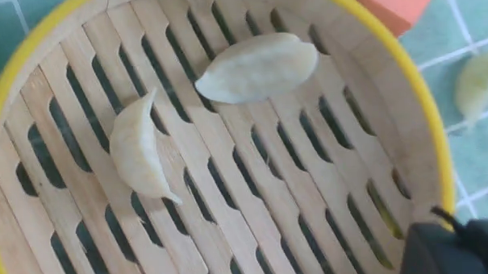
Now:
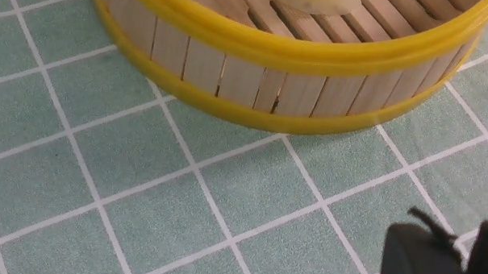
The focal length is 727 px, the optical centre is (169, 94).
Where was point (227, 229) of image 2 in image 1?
out of view
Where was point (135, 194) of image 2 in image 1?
out of view
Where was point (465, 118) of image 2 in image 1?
out of view
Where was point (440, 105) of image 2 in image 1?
out of view
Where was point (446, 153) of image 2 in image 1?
out of view
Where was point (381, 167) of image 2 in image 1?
out of view
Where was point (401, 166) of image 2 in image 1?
out of view
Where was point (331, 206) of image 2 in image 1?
out of view
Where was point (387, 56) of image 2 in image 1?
out of view
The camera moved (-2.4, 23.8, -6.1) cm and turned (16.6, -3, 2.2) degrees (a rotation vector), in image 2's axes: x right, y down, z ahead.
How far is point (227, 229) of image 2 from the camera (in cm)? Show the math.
In image 1: out of view, so can't triangulate
Estimated depth ~ 32.9 cm
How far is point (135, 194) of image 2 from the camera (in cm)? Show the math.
In image 1: out of view, so can't triangulate
Estimated depth ~ 33.5 cm
